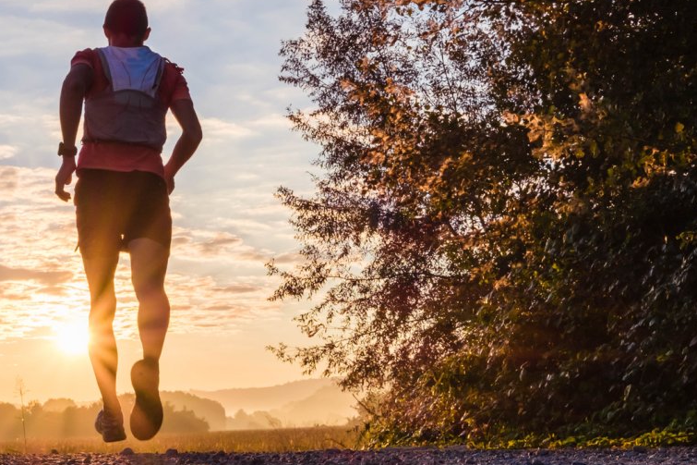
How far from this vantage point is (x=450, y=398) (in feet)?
40.6

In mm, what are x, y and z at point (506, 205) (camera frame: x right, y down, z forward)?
(2063, -350, 12721)

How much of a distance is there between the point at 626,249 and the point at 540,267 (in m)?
1.28

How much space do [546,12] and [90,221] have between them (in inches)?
302

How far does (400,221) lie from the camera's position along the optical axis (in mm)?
18891

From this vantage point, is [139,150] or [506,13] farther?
[506,13]

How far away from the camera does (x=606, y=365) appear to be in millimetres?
10522

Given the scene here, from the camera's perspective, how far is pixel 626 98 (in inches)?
429

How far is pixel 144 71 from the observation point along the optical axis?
20.1 ft

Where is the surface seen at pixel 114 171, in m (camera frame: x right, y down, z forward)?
(-1.48, -0.38, 6.04)

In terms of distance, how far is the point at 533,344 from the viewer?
11542 mm

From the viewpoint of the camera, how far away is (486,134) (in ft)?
42.7

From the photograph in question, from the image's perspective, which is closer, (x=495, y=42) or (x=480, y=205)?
(x=480, y=205)

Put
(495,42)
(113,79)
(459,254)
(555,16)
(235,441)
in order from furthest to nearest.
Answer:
(495,42) > (459,254) > (555,16) > (235,441) > (113,79)

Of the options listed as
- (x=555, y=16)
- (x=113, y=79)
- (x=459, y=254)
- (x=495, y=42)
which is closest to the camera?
(x=113, y=79)

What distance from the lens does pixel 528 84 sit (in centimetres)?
1501

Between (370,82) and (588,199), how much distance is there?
506 cm

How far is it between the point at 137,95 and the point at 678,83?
6.50 metres

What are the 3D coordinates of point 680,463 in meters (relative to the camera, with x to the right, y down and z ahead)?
(1.91, 1.33, 5.62)

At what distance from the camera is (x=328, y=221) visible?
63.8 ft

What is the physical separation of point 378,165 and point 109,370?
31.2 ft

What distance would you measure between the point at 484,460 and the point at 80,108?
10.9 feet
